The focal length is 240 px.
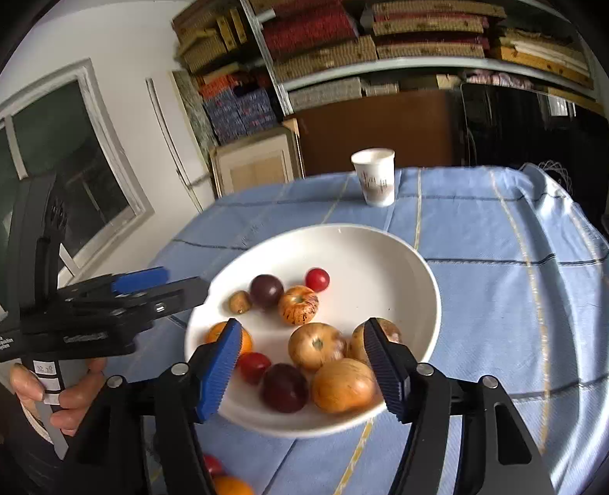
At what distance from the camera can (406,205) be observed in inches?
14.63

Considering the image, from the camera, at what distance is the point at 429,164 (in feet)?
3.352

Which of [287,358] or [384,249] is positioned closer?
[287,358]

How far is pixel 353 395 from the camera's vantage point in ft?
0.437

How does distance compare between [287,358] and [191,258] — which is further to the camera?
[191,258]

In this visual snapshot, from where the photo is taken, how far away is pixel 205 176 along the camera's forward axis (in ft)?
4.966

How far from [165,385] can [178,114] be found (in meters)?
1.679

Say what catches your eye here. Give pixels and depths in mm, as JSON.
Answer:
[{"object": "orange persimmon", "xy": [343, 385], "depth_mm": 134}, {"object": "desk", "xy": [496, 268], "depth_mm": 212}, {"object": "white plate", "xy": [419, 268], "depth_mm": 216}]

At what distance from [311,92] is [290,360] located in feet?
4.264

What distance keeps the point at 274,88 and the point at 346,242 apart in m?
1.226

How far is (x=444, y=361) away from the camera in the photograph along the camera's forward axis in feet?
0.530

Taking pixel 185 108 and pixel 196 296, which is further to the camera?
pixel 185 108

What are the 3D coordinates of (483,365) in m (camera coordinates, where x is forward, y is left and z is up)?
(0.142, -0.154, -0.098)

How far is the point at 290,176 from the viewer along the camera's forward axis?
129.2cm

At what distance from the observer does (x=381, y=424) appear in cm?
13.9

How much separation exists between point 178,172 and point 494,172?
157.1cm

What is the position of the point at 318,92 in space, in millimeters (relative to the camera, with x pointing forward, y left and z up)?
(1087, -76, 830)

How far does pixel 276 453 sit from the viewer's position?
138 mm
